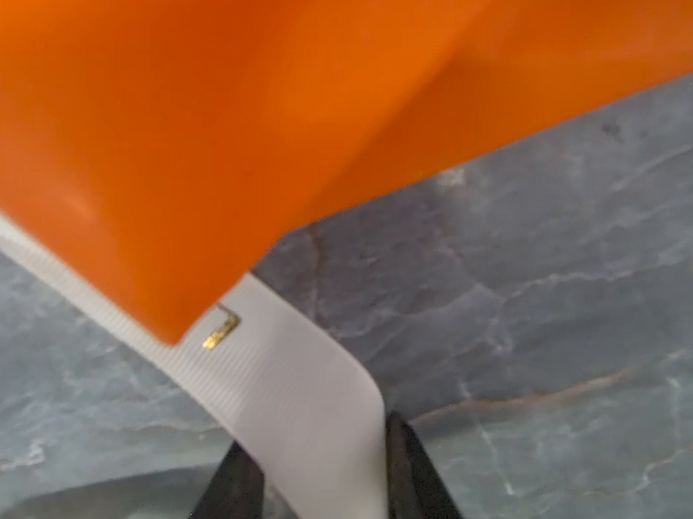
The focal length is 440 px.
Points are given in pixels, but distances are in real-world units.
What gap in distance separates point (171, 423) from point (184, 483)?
0.020 meters

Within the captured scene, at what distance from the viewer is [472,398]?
9.8 centimetres

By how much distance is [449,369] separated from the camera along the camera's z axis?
92 millimetres

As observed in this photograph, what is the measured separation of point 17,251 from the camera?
0.069 meters

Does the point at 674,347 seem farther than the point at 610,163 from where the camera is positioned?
Yes

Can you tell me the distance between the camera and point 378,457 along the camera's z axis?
0.305 feet

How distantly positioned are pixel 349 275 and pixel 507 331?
33 mm

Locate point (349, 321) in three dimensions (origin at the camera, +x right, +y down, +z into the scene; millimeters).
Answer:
(0, 10, 83)

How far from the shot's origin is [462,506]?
0.120m

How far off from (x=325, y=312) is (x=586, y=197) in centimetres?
4.7

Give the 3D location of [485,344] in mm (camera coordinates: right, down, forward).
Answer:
(26, 14, 89)

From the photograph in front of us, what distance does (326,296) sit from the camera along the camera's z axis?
80 millimetres

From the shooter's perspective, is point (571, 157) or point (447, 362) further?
point (447, 362)

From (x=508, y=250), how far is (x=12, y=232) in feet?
0.265

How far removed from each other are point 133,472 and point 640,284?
11.0 cm

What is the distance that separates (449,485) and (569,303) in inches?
2.14

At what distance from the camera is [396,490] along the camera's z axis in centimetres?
8.3

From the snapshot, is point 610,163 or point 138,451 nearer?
point 610,163

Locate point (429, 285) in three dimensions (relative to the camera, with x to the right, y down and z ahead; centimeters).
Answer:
(1.4, 0.4, 8.0)

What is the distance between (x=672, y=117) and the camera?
0.066m

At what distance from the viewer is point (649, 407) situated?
0.339 ft
